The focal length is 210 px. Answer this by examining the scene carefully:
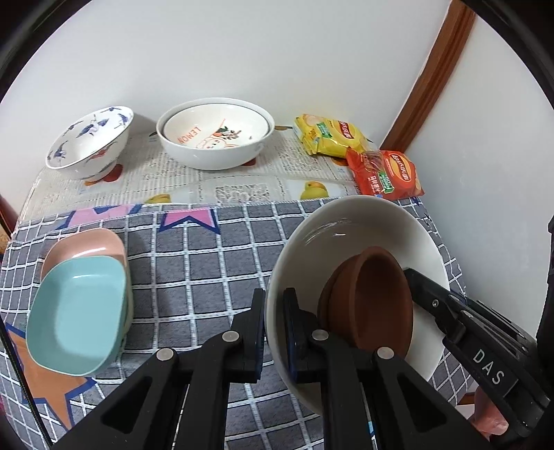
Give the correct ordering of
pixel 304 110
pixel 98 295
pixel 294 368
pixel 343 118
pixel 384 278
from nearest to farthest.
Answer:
pixel 294 368 < pixel 384 278 < pixel 98 295 < pixel 304 110 < pixel 343 118

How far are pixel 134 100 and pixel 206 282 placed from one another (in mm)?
385

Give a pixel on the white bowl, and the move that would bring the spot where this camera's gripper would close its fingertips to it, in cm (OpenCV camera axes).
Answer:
[350, 228], offset (4.7, -4.2, -0.5)

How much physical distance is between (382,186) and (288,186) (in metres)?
0.168

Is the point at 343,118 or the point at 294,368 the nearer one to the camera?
the point at 294,368

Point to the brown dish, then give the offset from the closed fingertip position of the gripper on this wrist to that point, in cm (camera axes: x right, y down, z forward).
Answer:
[377,298], offset (6.6, 0.2, -1.0)

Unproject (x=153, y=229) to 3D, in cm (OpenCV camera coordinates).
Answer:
(-15.4, -1.5, 24.2)

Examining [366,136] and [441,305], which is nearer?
[441,305]

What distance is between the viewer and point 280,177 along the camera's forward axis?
1.118 feet

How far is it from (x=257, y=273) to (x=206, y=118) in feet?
1.040

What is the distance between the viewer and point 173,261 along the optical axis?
0.233 meters

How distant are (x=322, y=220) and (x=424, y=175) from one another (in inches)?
23.91

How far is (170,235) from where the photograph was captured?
0.814ft

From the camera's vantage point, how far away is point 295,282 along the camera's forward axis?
4.45 inches

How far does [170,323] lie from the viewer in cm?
19.8

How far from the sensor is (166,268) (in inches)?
8.92

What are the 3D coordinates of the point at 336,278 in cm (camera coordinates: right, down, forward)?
(3.1, 1.9, 10.2)

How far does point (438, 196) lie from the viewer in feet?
1.535

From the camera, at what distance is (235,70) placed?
1.024ft
